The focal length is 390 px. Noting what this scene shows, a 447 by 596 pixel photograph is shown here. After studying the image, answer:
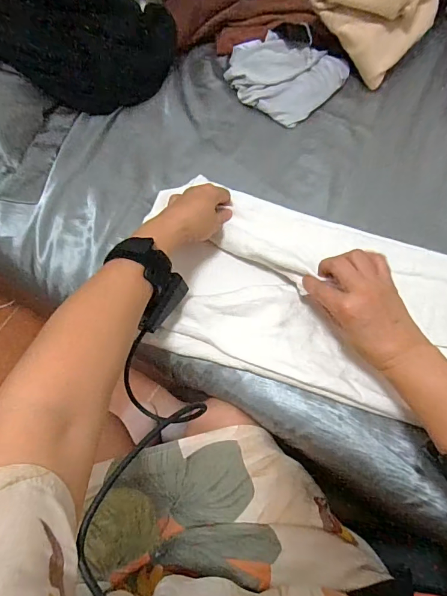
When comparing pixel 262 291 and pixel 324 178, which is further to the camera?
pixel 324 178

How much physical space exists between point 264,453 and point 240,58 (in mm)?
576

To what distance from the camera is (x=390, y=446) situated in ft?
1.376

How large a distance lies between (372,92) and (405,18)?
93 millimetres

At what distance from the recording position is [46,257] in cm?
51.7

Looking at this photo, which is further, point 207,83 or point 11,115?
point 207,83

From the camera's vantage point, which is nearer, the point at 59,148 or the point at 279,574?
the point at 279,574

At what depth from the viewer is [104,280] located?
1.089ft

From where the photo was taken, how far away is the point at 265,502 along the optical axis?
1.303 feet

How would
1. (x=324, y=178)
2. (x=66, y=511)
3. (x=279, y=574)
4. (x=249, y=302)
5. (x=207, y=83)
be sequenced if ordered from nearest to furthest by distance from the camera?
(x=66, y=511)
(x=279, y=574)
(x=249, y=302)
(x=324, y=178)
(x=207, y=83)

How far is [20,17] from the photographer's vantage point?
0.601 m

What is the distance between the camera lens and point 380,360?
378mm

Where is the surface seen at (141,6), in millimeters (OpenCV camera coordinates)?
(-132, -458, 645)

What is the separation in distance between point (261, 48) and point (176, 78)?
0.138 metres

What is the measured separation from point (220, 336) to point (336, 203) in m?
0.250

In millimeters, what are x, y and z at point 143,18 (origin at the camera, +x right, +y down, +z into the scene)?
(-129, -442, 648)

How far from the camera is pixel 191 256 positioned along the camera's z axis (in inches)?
20.05

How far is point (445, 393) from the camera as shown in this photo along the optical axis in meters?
0.343

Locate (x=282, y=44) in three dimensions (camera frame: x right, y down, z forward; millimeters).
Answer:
(85, -371, 608)

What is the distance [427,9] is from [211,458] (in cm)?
69.4

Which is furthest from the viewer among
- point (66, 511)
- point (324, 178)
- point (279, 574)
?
point (324, 178)

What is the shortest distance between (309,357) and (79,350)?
0.256 meters

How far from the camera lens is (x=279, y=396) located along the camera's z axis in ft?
1.468
